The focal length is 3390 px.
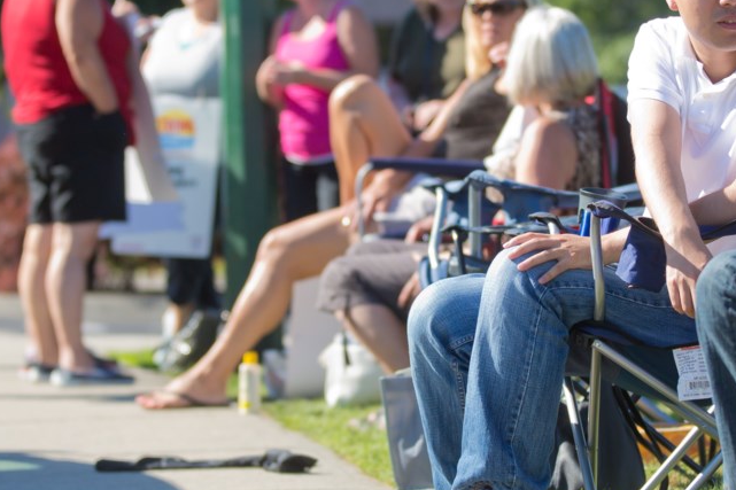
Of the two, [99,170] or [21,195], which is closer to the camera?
[99,170]

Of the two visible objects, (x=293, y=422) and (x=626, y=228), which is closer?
(x=626, y=228)

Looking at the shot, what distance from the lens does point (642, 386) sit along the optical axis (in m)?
8.35

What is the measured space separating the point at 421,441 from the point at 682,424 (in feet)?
4.15

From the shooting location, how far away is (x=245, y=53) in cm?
1644

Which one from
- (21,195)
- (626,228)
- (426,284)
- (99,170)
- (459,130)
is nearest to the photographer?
(626,228)

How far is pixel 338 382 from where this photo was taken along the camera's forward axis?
14181 mm

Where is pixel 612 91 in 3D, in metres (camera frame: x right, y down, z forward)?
(0.84, -0.53, 11.61)

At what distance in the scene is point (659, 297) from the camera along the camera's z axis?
8178mm

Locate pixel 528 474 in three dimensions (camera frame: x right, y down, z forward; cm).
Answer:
(38, 55, 807)

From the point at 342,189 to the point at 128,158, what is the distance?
4226mm

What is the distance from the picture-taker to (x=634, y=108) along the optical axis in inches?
331

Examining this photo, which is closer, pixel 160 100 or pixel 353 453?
pixel 353 453

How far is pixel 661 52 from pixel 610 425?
1449 mm

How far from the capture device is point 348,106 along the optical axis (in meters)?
13.7

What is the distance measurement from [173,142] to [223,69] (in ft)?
4.84

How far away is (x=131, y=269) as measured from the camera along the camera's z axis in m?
28.4

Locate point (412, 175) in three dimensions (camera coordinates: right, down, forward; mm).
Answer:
(181, -283, 13715)

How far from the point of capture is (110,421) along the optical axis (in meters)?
13.7

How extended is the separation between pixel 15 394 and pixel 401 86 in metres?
2.47

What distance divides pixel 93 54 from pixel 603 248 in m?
7.17

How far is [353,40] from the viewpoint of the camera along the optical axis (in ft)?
52.2

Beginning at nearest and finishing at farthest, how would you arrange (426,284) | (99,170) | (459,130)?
(426,284), (459,130), (99,170)
